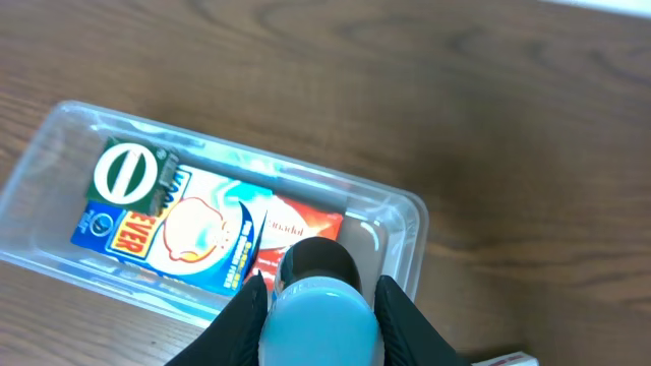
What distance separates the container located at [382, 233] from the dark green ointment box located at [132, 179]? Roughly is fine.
24 cm
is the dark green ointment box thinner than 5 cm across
no
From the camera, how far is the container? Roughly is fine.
34 cm
